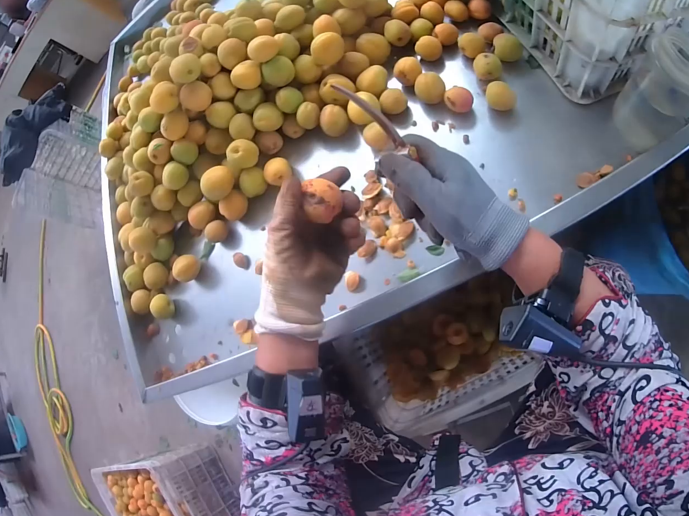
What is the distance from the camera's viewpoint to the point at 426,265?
401mm

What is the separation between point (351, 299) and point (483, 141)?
26.9 centimetres

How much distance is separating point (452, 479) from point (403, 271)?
0.273m

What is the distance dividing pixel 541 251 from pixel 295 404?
23.5 cm

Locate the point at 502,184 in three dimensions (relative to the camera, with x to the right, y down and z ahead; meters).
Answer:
(0.195, -0.089, 0.380)

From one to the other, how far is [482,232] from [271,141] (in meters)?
0.346

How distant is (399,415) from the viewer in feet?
1.850

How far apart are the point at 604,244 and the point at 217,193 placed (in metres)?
0.696

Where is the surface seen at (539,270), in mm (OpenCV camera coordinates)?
(147, 11, 225)

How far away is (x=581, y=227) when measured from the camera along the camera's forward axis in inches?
20.45

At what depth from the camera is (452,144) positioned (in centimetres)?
40.8

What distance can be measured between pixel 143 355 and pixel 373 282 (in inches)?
16.85

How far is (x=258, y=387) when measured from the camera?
301mm

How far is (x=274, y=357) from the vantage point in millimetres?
308

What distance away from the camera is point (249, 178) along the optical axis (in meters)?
0.463

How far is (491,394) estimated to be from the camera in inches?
18.24

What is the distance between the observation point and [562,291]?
216 millimetres

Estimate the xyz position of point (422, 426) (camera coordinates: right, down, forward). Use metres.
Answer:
(0.126, 0.273, 0.489)

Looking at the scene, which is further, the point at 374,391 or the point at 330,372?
the point at 374,391
